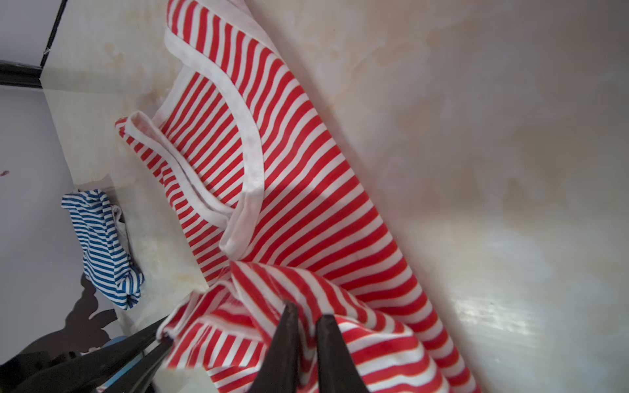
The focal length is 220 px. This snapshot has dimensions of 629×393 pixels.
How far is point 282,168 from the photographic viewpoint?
0.478 ft

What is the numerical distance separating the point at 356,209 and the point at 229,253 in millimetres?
100

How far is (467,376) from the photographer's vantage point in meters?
0.108

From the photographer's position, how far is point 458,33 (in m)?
0.090

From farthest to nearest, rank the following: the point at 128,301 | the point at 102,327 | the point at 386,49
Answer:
the point at 102,327 > the point at 128,301 > the point at 386,49

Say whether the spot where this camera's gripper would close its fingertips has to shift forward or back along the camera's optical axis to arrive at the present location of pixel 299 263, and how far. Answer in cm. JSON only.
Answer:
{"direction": "forward", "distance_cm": 5.0}

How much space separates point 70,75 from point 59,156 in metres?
0.249

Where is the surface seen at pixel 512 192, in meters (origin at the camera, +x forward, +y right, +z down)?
(0.090, 0.085, 0.002)

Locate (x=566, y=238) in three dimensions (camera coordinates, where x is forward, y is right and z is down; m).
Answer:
(0.085, 0.100, 0.018)

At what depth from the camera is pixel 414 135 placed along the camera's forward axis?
0.106m

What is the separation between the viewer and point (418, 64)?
0.325 feet

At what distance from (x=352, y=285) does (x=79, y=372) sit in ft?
0.647

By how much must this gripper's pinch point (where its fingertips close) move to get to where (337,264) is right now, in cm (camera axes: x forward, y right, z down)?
(3.9, 2.0, -0.8)

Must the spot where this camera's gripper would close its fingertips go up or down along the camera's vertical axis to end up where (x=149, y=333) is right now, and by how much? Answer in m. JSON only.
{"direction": "down", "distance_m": 0.060}

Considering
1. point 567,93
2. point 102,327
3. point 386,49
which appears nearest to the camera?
point 567,93

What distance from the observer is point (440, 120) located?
0.323 feet

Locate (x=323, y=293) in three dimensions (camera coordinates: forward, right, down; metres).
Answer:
(0.106, 0.008, 0.047)

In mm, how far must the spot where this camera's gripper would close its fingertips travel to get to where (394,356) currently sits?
53

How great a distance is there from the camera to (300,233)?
144 mm

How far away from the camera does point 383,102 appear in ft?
0.361

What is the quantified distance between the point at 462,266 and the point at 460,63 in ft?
0.281

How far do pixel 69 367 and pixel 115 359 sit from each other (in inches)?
0.98

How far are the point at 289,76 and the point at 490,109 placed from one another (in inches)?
3.94

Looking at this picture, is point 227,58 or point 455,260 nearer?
point 455,260

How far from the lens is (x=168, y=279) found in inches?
11.66

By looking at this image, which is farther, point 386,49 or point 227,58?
point 227,58
